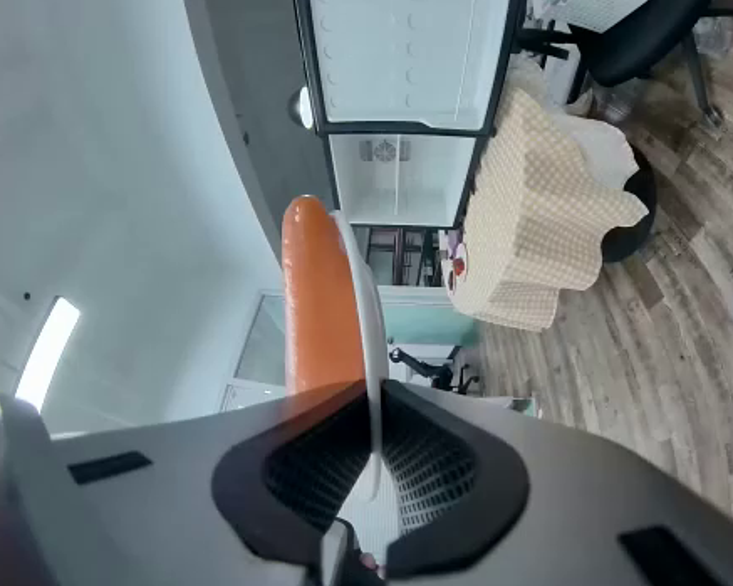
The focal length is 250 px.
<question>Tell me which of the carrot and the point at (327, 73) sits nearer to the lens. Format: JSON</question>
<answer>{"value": "carrot"}</answer>
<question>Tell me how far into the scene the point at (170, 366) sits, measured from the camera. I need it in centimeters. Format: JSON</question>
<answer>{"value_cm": 197}</answer>
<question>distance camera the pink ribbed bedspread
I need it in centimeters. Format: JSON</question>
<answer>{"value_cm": null}</answer>
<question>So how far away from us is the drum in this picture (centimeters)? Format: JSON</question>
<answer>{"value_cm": null}</answer>
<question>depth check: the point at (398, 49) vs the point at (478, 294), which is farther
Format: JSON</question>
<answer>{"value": "point at (478, 294)"}</answer>
